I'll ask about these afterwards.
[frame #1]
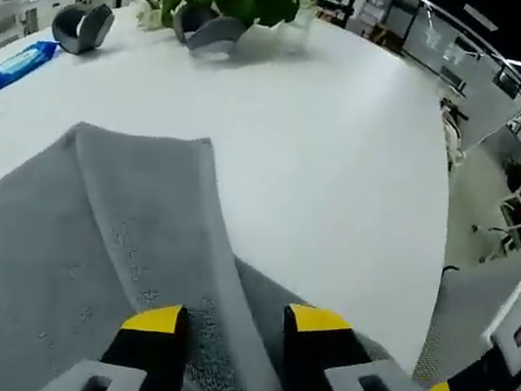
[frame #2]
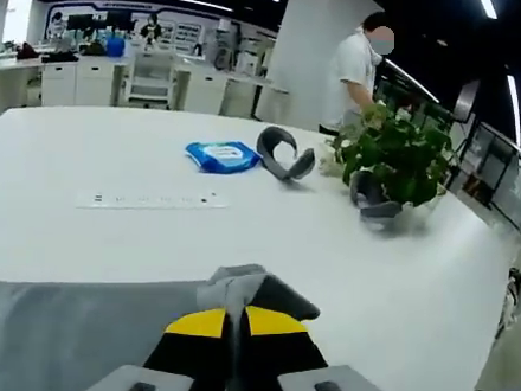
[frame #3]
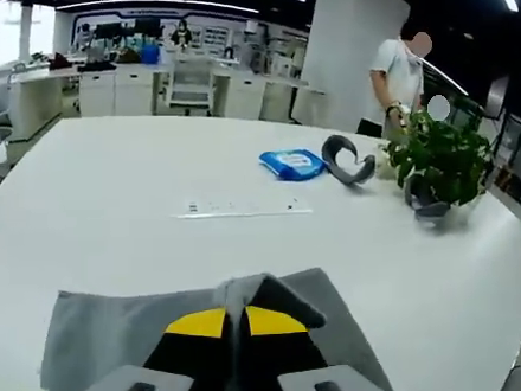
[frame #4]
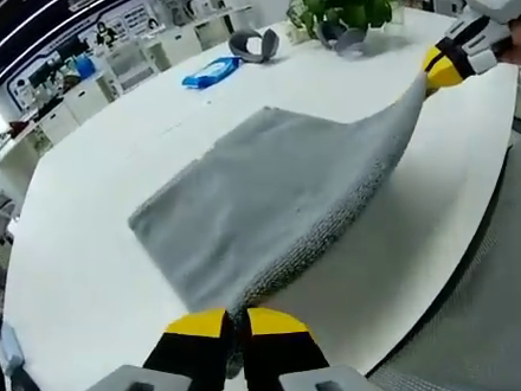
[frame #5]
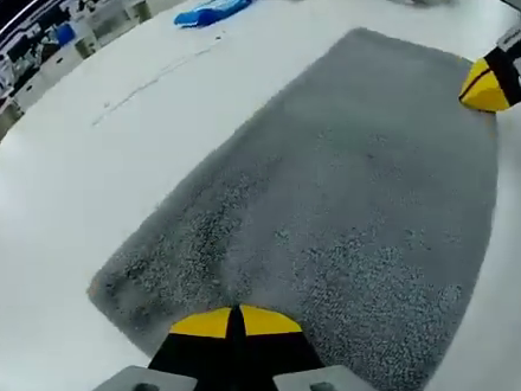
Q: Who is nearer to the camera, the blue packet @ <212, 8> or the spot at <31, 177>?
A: spot at <31, 177>
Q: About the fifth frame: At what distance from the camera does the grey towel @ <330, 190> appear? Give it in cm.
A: 13.3
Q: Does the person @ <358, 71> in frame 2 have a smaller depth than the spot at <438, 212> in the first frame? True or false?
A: False
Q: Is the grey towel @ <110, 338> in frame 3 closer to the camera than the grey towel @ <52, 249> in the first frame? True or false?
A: False
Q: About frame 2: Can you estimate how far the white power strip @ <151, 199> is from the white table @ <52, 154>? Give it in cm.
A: 30.1
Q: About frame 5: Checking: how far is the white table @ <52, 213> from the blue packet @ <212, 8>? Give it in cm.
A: 45.8
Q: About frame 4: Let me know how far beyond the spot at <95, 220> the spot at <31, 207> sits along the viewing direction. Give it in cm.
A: 13.3
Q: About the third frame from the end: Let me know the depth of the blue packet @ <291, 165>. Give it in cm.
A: 64.5
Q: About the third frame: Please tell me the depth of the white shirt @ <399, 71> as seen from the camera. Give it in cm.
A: 128.4
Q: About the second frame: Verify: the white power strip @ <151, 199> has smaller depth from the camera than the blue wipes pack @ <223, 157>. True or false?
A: True
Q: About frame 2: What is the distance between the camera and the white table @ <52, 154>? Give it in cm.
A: 42.7
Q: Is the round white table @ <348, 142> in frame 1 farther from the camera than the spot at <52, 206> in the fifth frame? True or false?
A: True
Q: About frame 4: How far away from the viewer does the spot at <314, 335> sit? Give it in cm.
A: 20.3
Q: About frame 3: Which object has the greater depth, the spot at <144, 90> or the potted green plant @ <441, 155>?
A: spot at <144, 90>
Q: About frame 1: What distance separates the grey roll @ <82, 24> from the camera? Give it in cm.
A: 28.2
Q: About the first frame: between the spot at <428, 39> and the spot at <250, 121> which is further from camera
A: spot at <428, 39>
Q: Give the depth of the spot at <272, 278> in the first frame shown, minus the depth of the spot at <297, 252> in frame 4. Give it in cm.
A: 4.6
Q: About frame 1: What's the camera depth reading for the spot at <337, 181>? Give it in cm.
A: 26.0
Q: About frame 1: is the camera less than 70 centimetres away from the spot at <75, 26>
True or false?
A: True
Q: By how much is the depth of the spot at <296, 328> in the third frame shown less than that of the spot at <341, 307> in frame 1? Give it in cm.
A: 8.8
